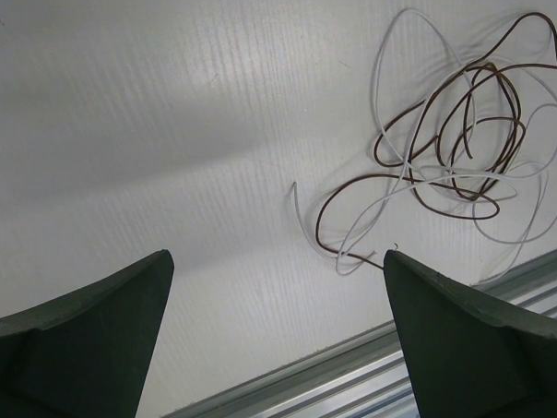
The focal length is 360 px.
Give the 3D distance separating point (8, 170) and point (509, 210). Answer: 351 mm.
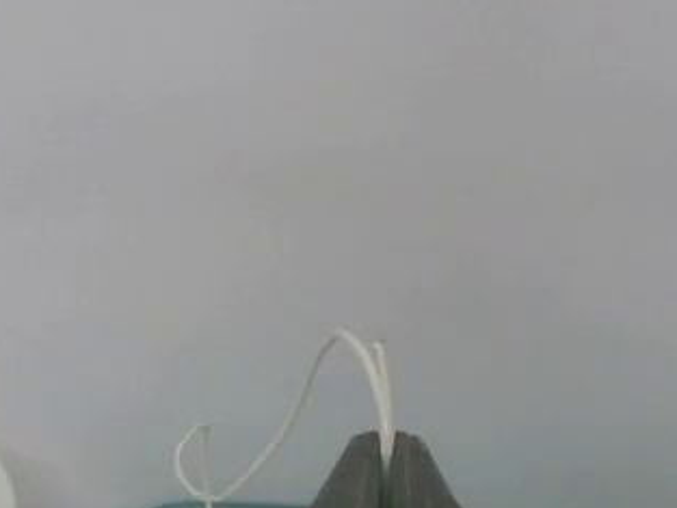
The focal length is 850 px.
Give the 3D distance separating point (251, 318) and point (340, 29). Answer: 177 mm.
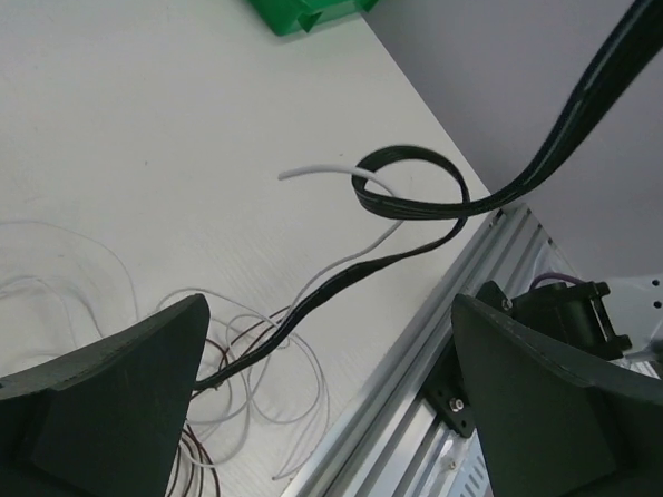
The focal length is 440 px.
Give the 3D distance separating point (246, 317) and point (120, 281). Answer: 96 mm.
